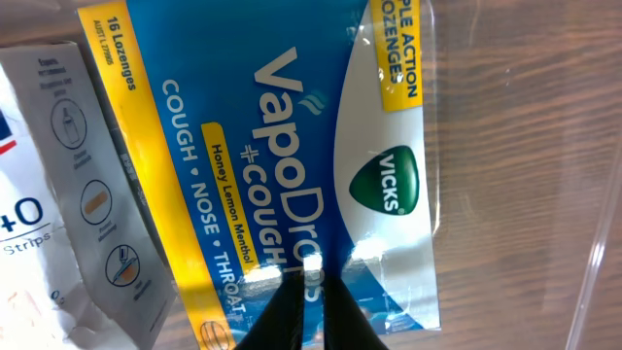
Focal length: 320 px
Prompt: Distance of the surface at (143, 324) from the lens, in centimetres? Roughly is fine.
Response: roughly 10 centimetres

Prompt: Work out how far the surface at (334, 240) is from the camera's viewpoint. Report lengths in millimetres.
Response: roughly 87 millimetres

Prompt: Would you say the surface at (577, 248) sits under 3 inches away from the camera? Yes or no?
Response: no

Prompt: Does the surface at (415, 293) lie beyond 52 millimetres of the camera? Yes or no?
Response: yes

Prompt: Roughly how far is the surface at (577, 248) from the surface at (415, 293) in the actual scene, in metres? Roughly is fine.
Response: roughly 0.12 metres

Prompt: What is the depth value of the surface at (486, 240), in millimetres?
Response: roughly 152 millimetres

